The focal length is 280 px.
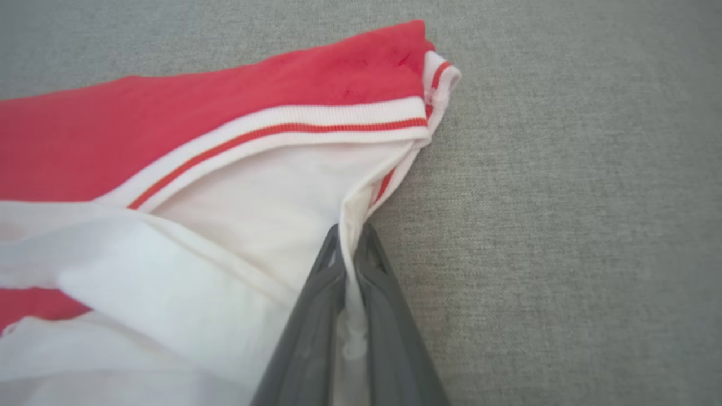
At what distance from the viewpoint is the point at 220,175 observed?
0.104 m

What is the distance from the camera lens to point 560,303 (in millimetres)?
88

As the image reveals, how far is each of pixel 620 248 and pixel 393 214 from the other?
79 millimetres

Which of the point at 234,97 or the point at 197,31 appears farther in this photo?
the point at 197,31

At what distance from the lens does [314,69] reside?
4.23 inches

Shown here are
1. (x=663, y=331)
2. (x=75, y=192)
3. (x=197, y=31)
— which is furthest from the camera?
(x=197, y=31)

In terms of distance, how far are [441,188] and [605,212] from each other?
0.059m

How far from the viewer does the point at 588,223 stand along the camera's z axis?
9.5cm

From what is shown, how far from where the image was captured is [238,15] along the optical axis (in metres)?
0.145

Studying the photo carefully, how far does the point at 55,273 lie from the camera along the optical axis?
0.094 meters

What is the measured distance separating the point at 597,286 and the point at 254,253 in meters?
0.118

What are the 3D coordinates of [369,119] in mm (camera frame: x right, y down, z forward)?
(3, -38, 99)

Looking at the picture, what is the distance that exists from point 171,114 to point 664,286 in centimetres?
19.6

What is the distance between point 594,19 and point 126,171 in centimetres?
22.5

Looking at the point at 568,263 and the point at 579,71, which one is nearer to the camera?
the point at 568,263

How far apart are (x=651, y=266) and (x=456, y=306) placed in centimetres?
6.9

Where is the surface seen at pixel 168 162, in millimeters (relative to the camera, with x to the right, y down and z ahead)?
(-74, -23, 103)

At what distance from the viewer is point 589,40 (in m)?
0.122

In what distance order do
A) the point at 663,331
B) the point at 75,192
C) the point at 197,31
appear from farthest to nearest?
1. the point at 197,31
2. the point at 75,192
3. the point at 663,331

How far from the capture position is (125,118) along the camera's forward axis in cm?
11.6

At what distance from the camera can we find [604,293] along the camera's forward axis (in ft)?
0.287

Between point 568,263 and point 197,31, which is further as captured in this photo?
point 197,31

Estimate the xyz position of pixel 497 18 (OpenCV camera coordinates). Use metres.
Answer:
(0.066, -0.100, 0.130)
